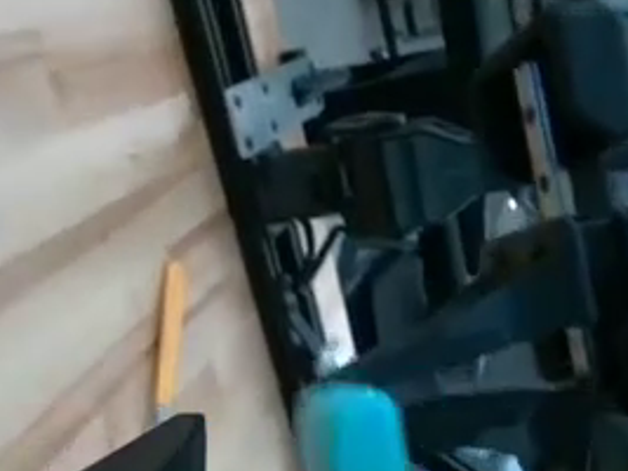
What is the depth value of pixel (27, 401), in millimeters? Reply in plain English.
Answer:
Its depth is about 368 millimetres.
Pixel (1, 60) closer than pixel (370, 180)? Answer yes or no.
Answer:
yes
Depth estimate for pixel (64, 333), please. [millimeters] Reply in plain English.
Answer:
The camera is 399 millimetres from pixel (64, 333).
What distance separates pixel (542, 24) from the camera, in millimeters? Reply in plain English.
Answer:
Approximately 208 millimetres.
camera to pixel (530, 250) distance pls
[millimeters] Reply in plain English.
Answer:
Pixel (530, 250) sits about 210 millimetres away.
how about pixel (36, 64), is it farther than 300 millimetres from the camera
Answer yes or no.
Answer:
yes
